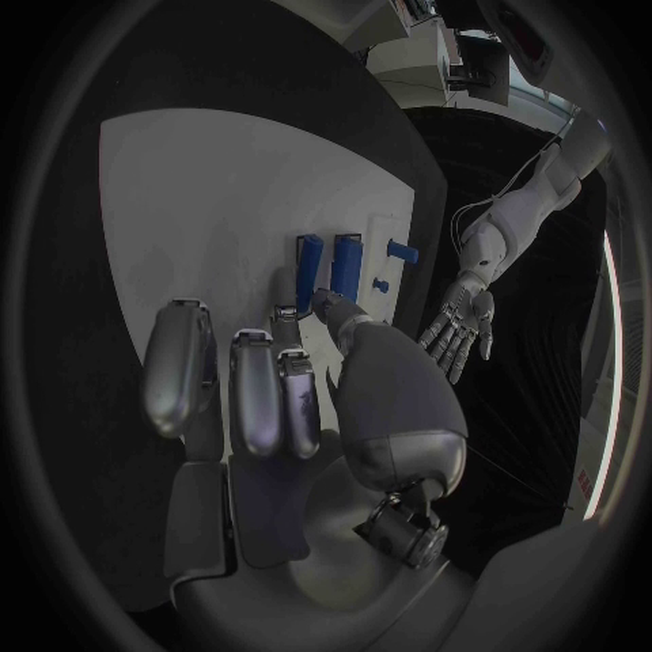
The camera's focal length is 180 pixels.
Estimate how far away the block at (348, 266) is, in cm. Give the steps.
Real size ≈ 2.6 cm
Edges: (331, 265), (360, 268)
Apparent size = sqrt((360 - 331)^2 + (268 - 265)^2) = 29 px
Depth = focal length * real size / apparent size = 180 * 2.6 / 29 = 16.1 cm
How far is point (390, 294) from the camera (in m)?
0.316
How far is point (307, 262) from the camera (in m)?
0.130
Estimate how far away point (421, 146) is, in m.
0.262
